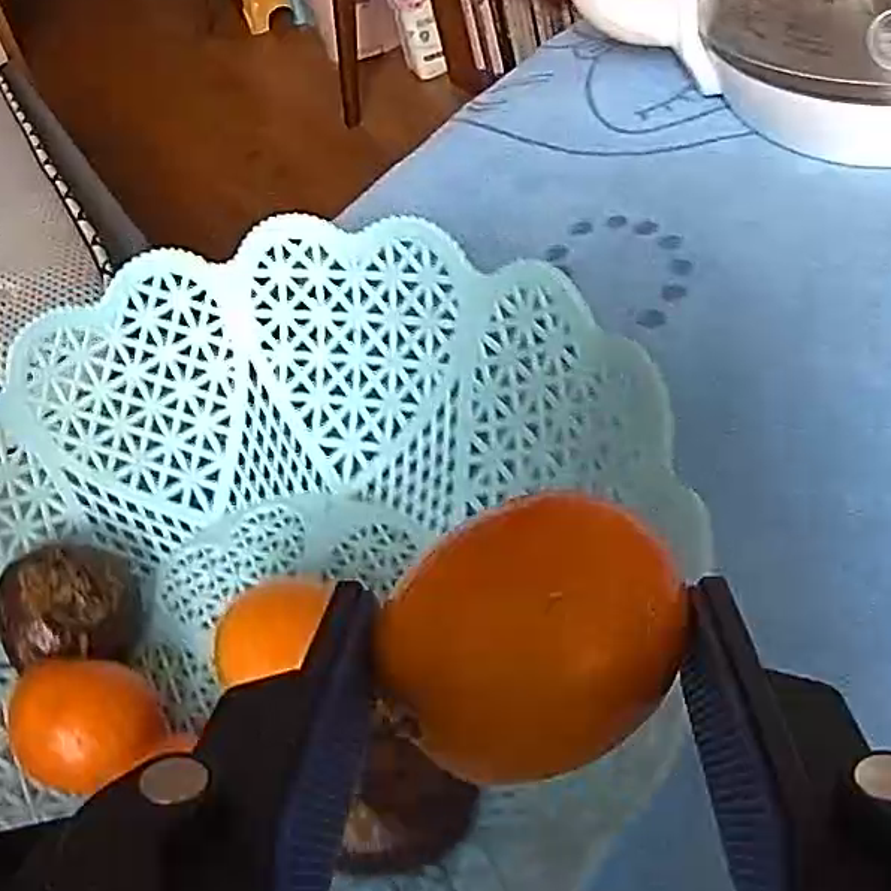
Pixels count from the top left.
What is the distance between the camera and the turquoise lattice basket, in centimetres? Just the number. 26
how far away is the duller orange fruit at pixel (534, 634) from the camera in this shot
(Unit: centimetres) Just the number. 10
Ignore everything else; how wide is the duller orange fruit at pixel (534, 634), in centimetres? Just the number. 4
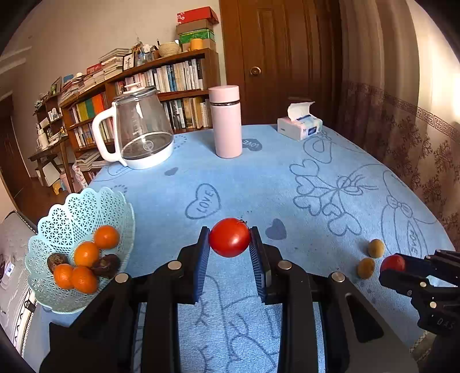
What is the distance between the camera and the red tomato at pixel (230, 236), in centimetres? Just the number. 11
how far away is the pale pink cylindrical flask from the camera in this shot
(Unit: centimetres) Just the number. 32
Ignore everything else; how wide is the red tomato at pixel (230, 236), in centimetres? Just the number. 3
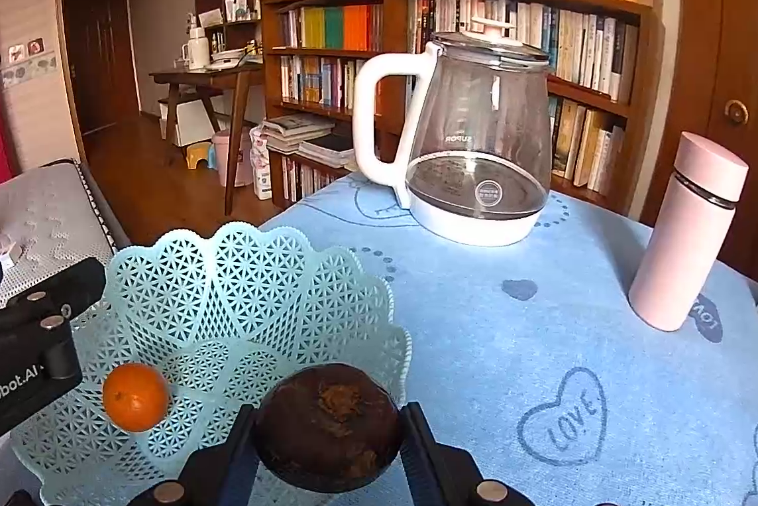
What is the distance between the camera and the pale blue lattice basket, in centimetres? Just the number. 27
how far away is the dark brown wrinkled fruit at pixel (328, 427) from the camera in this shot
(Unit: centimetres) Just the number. 11
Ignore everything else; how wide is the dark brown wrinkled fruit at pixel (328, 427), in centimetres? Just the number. 4
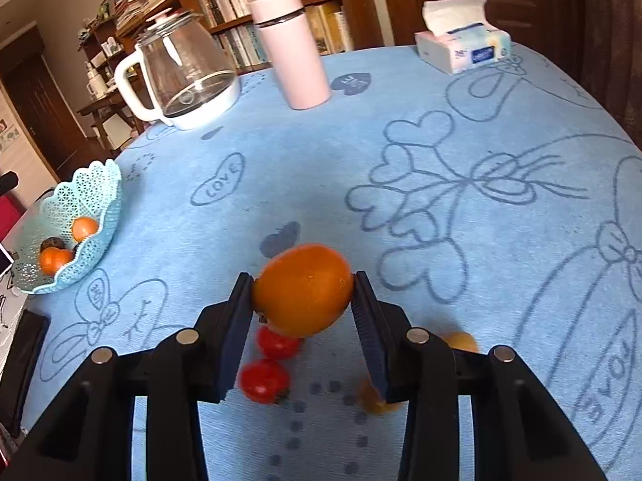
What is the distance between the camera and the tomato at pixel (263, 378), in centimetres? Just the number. 14
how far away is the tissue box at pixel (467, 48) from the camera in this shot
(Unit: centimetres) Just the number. 32
